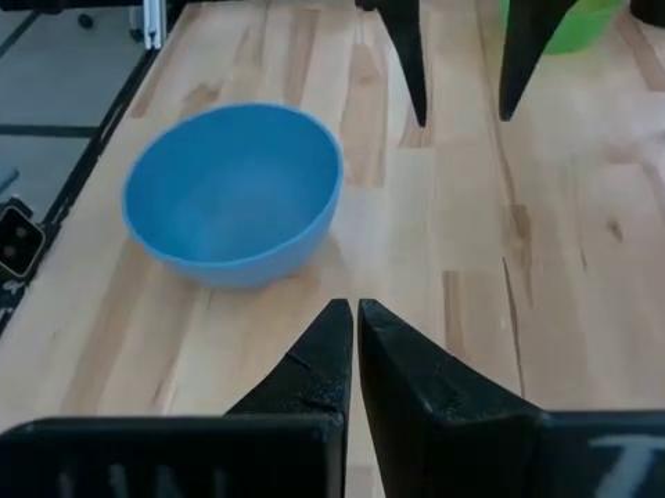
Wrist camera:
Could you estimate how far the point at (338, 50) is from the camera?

0.513 m

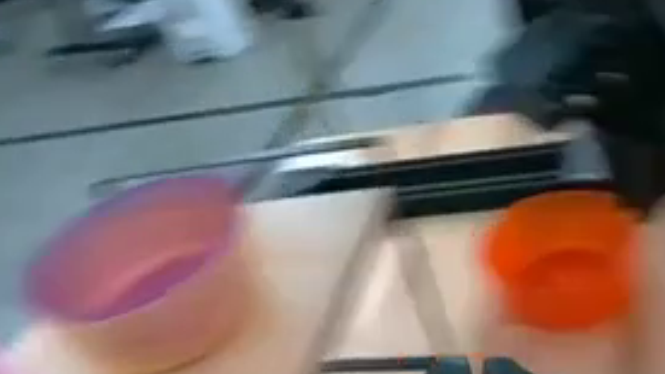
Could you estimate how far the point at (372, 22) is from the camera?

3.891 m

